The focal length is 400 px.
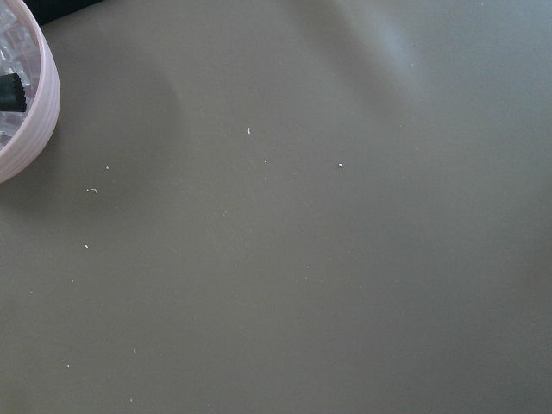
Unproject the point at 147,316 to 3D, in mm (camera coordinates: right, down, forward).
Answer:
(-121, 100, 377)

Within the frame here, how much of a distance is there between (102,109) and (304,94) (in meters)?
0.210

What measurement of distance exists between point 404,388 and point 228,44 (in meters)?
0.389

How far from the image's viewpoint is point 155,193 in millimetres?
398

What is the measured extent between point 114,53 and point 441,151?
1.177 feet

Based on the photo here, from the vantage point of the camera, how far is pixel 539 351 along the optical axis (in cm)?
38.5

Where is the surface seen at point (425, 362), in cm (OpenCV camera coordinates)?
(14.1, 14.5, 37.9)

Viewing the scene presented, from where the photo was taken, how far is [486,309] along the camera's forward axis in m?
0.390

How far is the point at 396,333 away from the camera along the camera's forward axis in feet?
1.257

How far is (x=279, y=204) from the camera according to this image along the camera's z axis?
0.401 metres

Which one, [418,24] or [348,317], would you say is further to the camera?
[418,24]

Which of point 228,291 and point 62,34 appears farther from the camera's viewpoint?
point 62,34

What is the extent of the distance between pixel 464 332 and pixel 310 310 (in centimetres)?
15.0

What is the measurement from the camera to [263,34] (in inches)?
17.09

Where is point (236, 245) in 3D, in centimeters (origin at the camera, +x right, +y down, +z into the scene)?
(-3.9, 3.5, 39.2)

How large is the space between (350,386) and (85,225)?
0.295 metres

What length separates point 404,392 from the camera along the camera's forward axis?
1.226ft

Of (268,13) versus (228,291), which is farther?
(268,13)

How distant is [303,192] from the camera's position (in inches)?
15.91

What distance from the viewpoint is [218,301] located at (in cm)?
38.2

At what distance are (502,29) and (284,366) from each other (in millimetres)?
432
